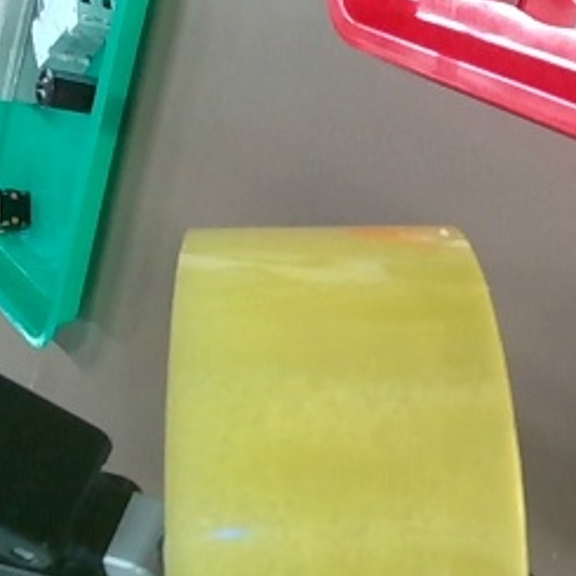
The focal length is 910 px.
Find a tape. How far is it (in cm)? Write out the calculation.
Pixel: (335, 499)
Edge pixels: (167, 540), (522, 536)
Size in the image = sqrt((522 - 167)^2 + (540 - 536)^2) = 355 px
True size ≈ 4.9 cm
Distance from the camera = focal length * true size / size in the image = 910 * 4.9 / 355 = 12.6 cm
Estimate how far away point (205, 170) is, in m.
0.624
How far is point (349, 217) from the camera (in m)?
0.522
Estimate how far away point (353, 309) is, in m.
0.144
